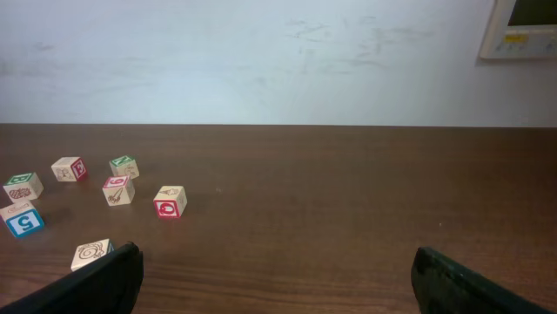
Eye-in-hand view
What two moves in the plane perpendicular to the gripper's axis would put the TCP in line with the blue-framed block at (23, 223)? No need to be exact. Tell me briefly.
Go 0.31 m to the left and 0.15 m down.
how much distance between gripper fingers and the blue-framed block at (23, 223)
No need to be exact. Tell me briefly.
0.40 m, roughly.
